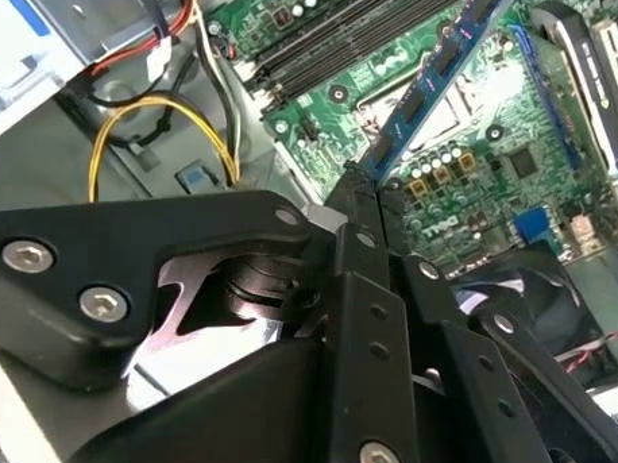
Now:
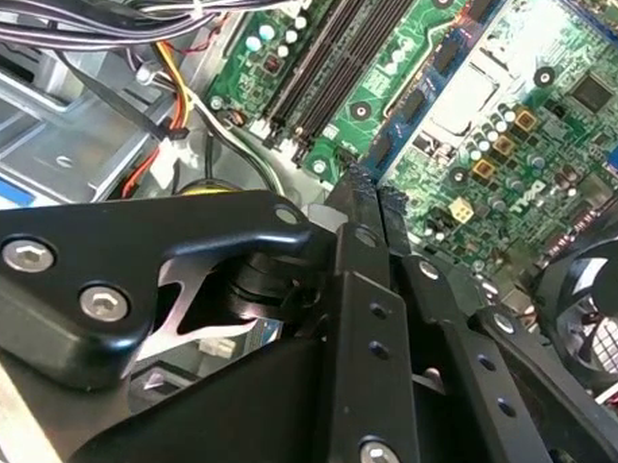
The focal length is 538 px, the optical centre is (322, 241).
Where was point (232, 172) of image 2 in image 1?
[200, 96]
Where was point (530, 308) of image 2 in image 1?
hidden
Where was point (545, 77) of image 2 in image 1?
[495, 133]
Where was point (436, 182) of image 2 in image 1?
hidden
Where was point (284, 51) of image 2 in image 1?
[297, 11]
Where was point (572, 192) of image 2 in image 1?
[477, 235]
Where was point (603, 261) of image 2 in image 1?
[484, 297]
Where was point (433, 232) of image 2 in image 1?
hidden
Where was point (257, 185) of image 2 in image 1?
[219, 122]
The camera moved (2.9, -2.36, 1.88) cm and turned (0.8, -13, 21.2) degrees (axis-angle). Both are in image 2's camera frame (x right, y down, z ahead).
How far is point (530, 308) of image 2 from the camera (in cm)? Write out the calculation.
In image 1: hidden, so can't triangulate
Depth ~ 33.0 cm
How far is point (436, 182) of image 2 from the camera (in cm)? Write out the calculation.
In image 1: hidden, so can't triangulate
Depth ~ 33.8 cm
